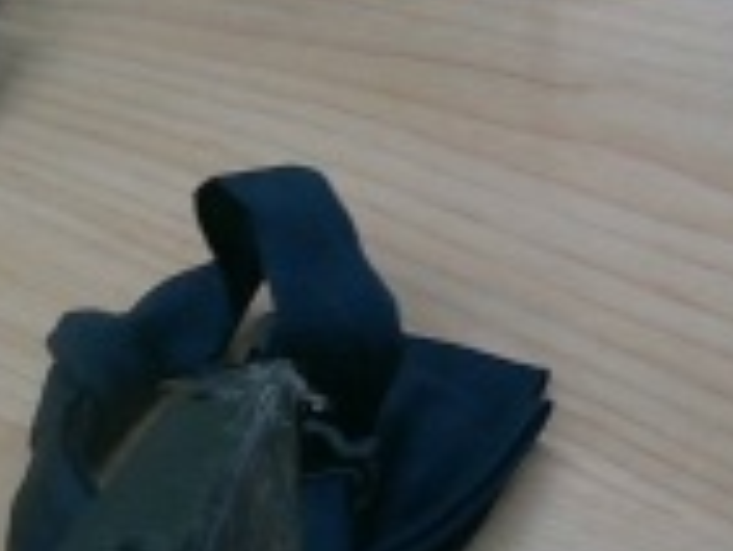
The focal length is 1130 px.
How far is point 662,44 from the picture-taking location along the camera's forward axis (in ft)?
0.77

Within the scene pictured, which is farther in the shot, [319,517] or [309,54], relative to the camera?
[309,54]

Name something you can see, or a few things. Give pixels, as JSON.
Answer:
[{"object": "dark blue bow tie", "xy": [418, 413]}]

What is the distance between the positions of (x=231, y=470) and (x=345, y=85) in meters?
0.17

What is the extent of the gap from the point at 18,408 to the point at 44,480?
3.8 centimetres

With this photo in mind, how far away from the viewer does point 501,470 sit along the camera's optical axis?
156 mm

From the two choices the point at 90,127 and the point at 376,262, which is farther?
the point at 90,127

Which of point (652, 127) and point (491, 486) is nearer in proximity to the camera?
point (491, 486)

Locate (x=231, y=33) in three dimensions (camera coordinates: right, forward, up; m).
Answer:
(-0.030, 0.273, 0.055)

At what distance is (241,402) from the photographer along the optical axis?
0.09 meters

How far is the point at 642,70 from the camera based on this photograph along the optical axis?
9.02 inches

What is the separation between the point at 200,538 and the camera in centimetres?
7.2

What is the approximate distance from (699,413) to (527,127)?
7.9cm

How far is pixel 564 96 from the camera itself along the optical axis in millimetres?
228

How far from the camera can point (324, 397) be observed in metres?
0.15

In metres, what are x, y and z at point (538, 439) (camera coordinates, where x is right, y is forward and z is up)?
(0.026, 0.166, -0.024)

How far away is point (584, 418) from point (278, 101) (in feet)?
0.37

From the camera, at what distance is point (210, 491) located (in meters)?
0.08
